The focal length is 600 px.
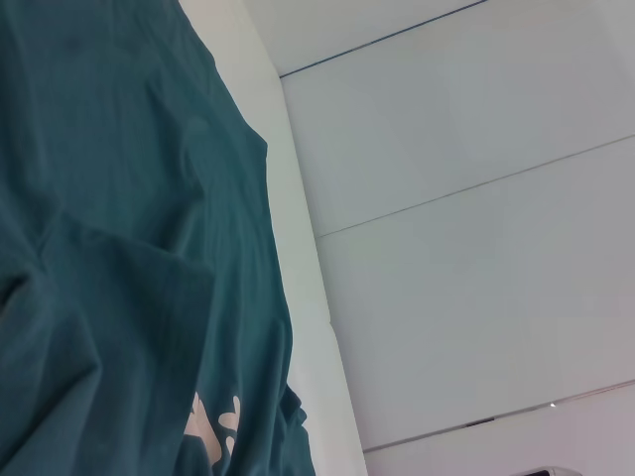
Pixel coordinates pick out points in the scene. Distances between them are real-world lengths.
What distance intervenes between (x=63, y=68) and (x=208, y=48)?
40.9 cm

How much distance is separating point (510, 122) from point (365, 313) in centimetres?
43.5

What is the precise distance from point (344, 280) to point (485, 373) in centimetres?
27.9

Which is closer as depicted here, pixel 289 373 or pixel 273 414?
pixel 273 414

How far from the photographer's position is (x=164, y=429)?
11.99 inches

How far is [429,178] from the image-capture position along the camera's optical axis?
1095mm

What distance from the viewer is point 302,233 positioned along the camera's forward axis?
99.3 cm

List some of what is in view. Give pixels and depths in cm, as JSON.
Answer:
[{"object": "shirt", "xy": [120, 249], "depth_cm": 29.7}]

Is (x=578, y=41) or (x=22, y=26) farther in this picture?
(x=578, y=41)

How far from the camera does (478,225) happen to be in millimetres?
1032

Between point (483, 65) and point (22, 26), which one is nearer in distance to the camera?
point (22, 26)

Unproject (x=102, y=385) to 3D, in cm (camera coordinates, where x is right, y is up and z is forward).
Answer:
(-9.3, -6.4, 27.3)

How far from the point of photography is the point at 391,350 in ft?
3.228

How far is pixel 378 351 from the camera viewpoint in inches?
38.94

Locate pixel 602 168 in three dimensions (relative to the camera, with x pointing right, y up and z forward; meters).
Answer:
(0.483, 0.124, 1.013)

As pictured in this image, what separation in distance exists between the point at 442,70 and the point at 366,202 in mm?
308

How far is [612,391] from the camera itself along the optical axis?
0.870 metres

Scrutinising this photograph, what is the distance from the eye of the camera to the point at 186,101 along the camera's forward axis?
56.2 centimetres
